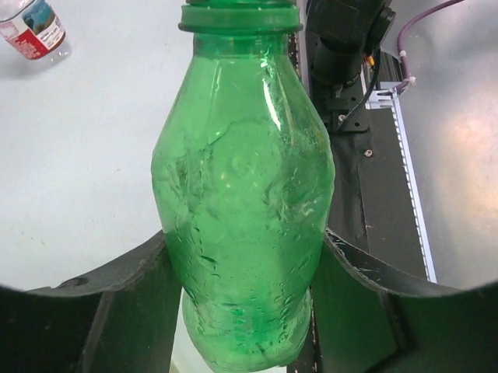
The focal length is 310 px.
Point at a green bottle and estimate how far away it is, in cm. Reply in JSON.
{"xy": [243, 165], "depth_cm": 8.0}
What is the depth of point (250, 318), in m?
0.11
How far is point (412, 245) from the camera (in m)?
0.34
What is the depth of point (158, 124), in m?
0.41
